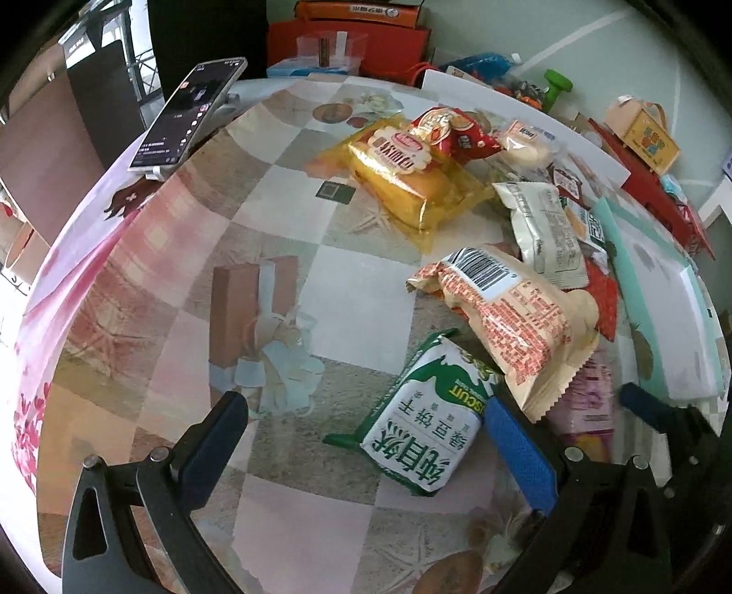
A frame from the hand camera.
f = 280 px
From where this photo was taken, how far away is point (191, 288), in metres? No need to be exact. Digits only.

0.13

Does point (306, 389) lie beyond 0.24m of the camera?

No.

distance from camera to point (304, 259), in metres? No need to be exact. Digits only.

0.16

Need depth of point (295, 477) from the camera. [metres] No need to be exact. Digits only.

0.11

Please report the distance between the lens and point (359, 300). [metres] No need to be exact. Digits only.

0.15

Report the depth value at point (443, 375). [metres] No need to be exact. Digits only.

0.11

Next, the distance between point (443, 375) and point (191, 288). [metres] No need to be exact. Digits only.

0.13

